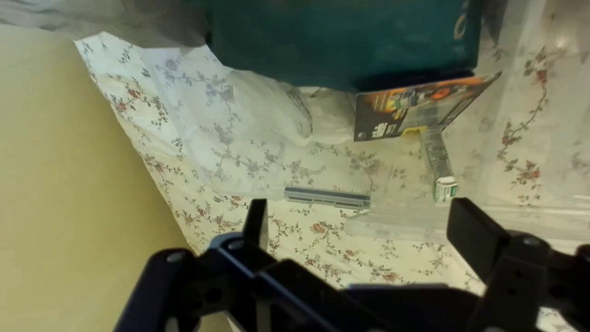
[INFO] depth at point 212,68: 25 inches.
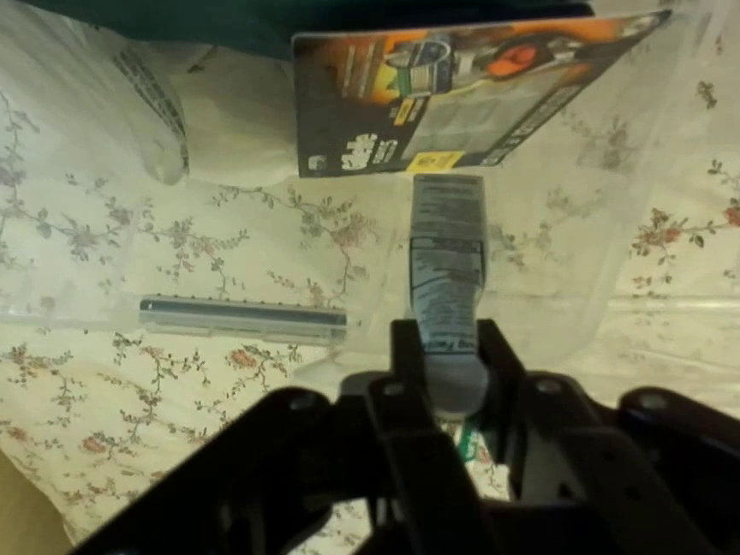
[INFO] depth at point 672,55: 18 inches.
